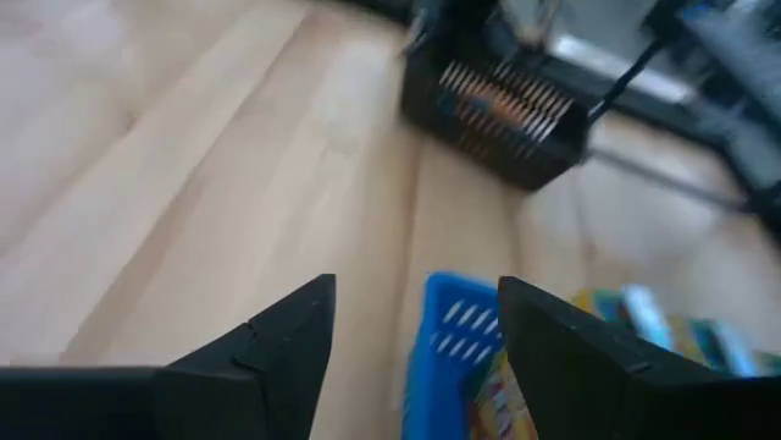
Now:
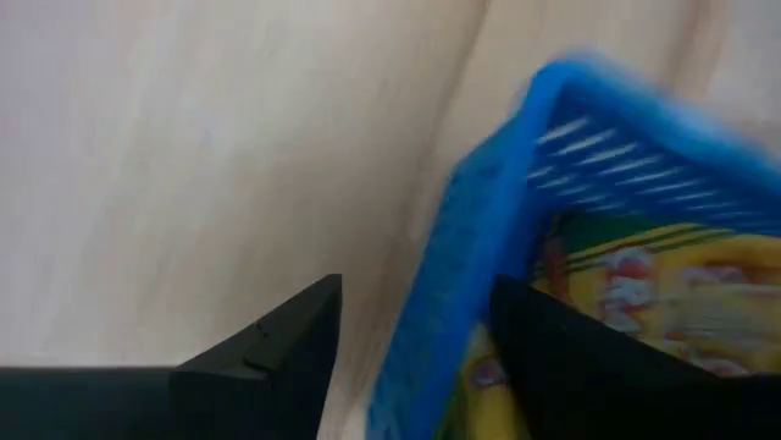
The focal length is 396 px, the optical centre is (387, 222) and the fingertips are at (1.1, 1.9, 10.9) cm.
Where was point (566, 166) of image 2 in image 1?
[460, 334]
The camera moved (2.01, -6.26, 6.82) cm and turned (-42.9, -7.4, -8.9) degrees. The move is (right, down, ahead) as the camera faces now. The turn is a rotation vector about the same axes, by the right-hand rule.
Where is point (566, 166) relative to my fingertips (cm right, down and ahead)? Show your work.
Match in image 1: (460, 334)
Lens distortion: small
With the camera's turn undone = (460, 334) rotated by (42.9, 7.4, 8.9) degrees = (529, 35)
Disparity in y = 35 - 166 = -131 px
Pixels from centre = 35 - 222 = -187 px
Depth = (focal length × move down - pixels from centre × move ahead) / disparity = (396 × (-6.26) - (-187) × 6.82) / (-131) = (-2478.96 - (-1275.34)) / (-131) = -1203.62 / (-131) = 9.2 cm
Right of the camera = (x - centre x) × depth / focal length = (566 - 387) × 9.2 / 396 = 4.2 cm
Down from the camera = (y - centre y) × depth / focal length = (166 - 222) × 9.2 / 396 = -1.3 cm
Offset = (right, down, depth) - fingertips = (4.2, -1.3, 9.2) - (1.1, 1.9, 10.9) = (3.1, -3.2, -1.7) cm
Would closing now pinch that exact spot? no
